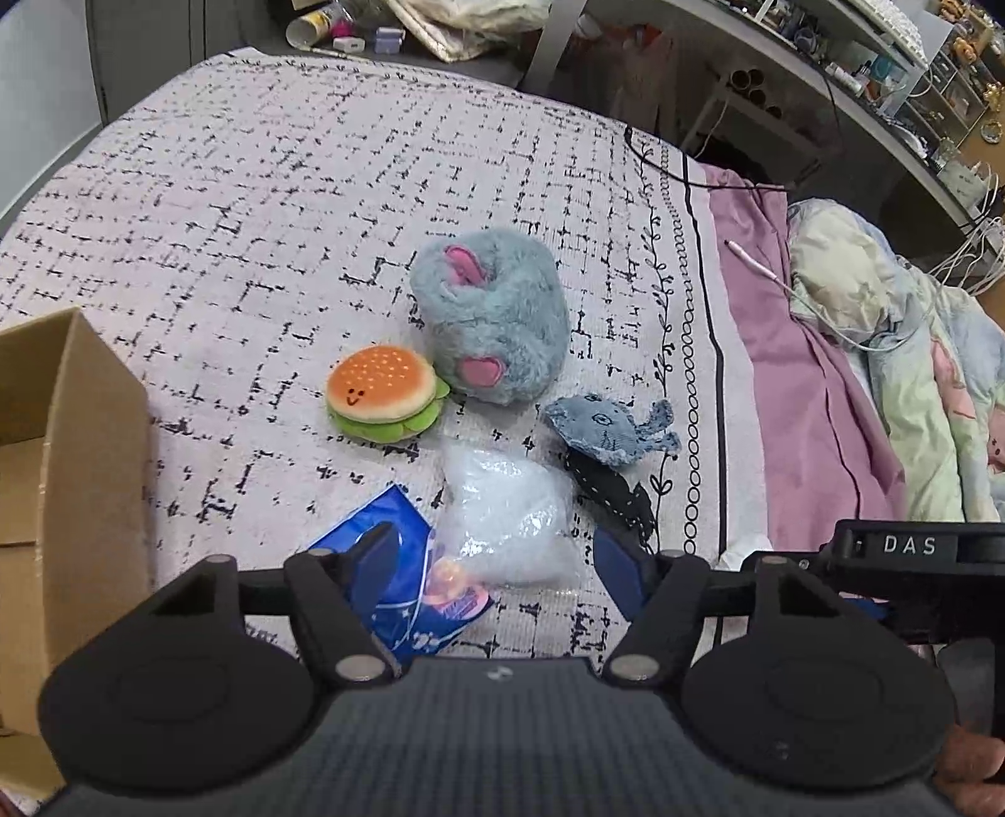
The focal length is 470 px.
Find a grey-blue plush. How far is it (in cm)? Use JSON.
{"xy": [490, 296], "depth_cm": 21.4}
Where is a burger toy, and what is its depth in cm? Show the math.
Location: (385, 393)
Edge pixels: (338, 425), (430, 364)
Size in the image = √((430 − 338)² + (425 − 364)²) = 110 px
Actual size ≈ 5.4 cm
Distance = focal length × actual size / size in the image = 470 × 5.4 / 110 = 23.1 cm
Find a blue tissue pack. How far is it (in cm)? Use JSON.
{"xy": [413, 628], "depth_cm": 17.7}
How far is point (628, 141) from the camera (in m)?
0.465
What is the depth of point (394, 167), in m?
0.350
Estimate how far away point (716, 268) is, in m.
0.405
